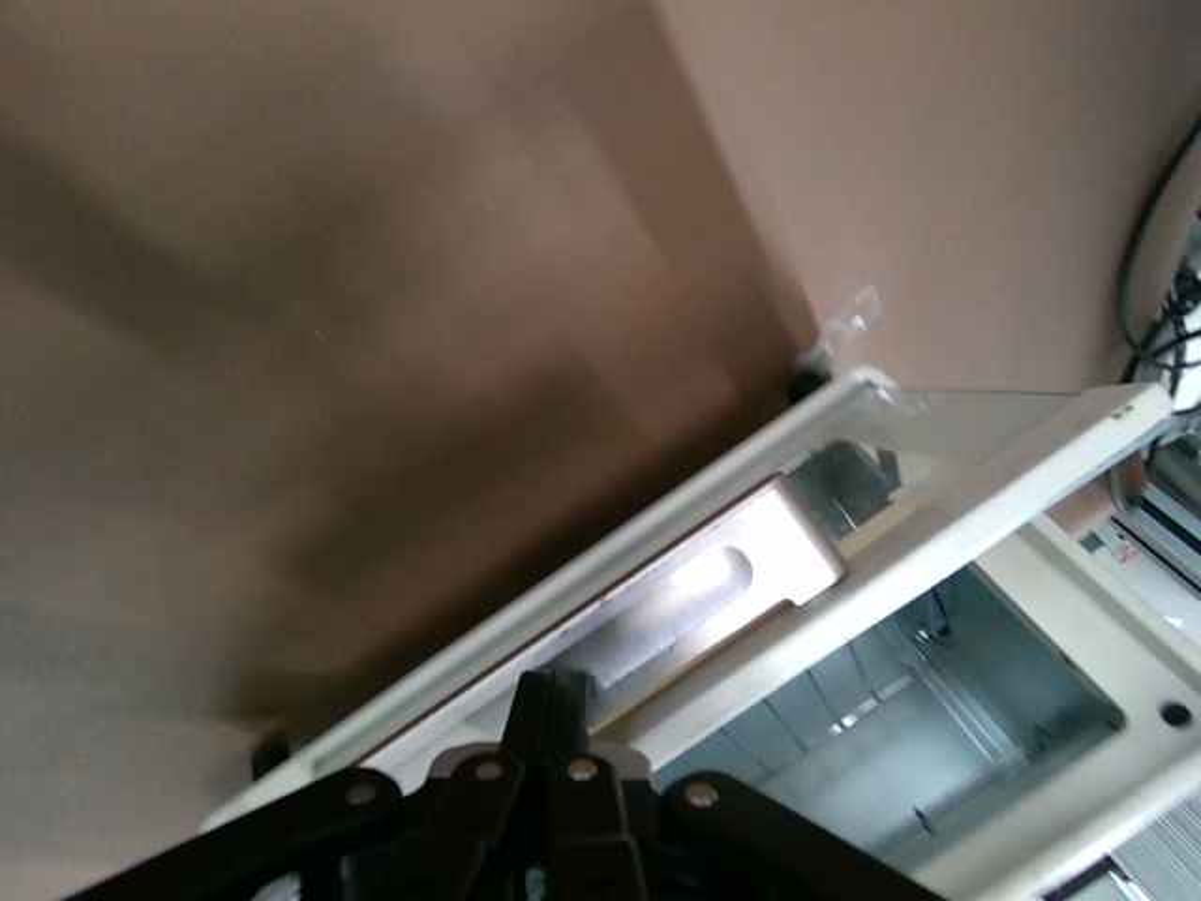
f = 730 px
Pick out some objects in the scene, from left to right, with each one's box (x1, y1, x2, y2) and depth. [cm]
1. clear plastic piece: [796, 283, 882, 372]; 33.4 cm
2. black cable: [1117, 116, 1201, 370]; 38.9 cm

